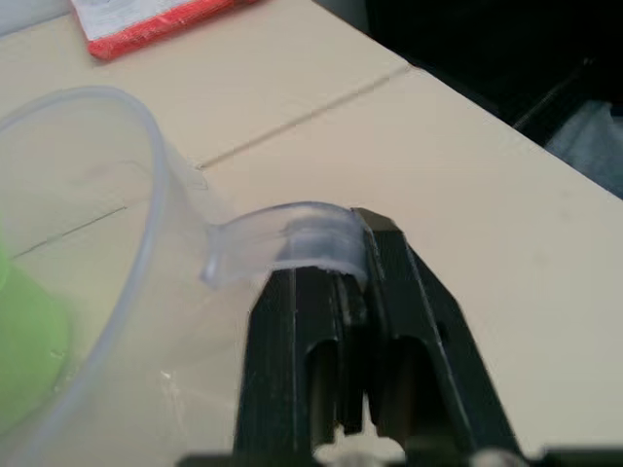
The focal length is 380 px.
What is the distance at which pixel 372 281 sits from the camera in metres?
0.07

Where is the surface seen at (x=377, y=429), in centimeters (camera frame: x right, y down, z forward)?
(1.2, 3.5, 6.7)

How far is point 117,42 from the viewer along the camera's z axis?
39.7 centimetres

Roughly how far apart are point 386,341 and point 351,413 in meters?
0.02

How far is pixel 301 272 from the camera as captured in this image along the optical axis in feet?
0.22

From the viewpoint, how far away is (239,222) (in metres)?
0.08

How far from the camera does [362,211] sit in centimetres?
8.3

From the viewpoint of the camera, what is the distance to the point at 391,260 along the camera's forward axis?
6.9 centimetres

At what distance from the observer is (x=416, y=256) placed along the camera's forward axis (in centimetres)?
7.1

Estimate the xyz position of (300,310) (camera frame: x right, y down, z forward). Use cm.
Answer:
(-0.1, 1.3, 6.2)

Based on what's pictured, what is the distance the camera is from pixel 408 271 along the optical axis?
2.66 inches
